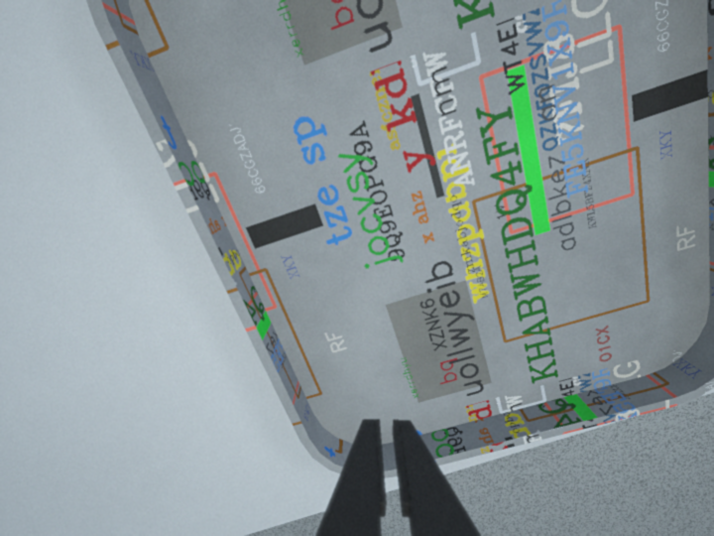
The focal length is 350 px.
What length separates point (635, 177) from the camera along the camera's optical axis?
174 mm

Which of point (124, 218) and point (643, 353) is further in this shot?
point (643, 353)

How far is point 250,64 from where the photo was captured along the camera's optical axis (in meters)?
0.157

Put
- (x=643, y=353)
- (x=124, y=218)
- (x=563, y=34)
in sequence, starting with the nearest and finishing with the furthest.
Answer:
(x=563, y=34), (x=124, y=218), (x=643, y=353)

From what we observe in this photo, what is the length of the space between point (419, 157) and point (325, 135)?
0.154 ft

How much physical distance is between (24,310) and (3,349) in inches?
1.30

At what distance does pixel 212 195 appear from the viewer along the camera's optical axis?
17.6cm

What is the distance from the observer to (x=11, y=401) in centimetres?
22.0

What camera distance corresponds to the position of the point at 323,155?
170 millimetres

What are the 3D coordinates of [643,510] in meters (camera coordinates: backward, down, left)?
(-1.517, 1.055, -1.245)

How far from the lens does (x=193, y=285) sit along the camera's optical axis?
195mm

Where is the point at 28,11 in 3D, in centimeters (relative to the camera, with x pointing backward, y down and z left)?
(-15.3, -11.3, 14.5)

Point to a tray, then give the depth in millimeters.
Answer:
(444,202), 178 millimeters

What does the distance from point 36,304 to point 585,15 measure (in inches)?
12.38

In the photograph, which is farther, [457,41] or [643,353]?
[643,353]

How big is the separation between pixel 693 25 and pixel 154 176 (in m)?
0.258

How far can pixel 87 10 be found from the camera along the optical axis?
0.153m

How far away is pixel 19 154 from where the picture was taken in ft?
0.566
